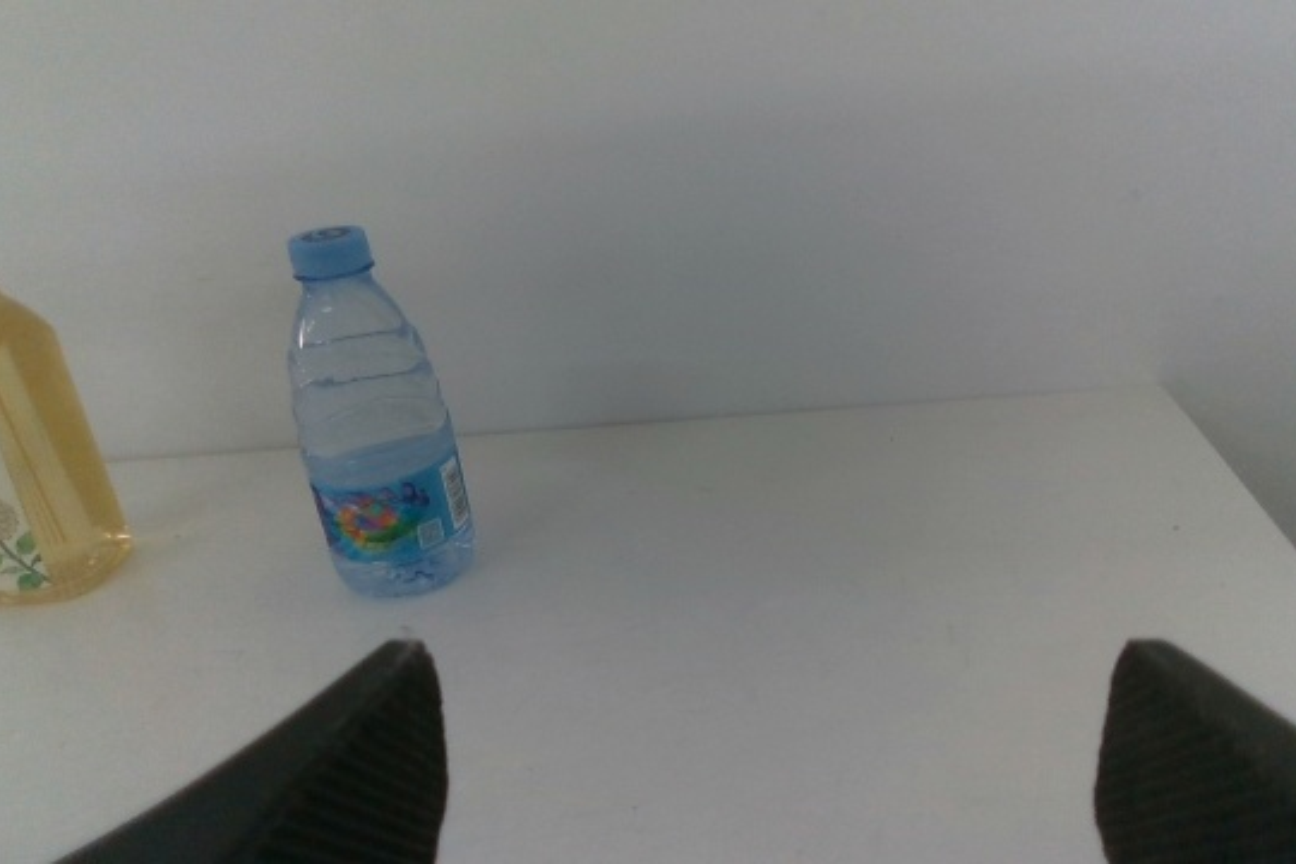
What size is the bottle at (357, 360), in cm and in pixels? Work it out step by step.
True size ≈ 16.8 cm
Opposite edges: (324, 228), (415, 591)
Size in pixels = √((415 - 324)² + (591 - 228)²) = 374 px
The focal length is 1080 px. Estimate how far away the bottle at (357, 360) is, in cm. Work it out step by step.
Depth = focal length · true size / size in pixels = 1080 · 16.8 / 374 = 48.5 cm
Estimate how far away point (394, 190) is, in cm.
60.7
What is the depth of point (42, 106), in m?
0.59
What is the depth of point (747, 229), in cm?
61.1
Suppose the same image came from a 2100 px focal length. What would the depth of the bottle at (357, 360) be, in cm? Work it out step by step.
Depth = focal length · true size / size in pixels = 2100 · 16.8 / 374 = 94.3 cm
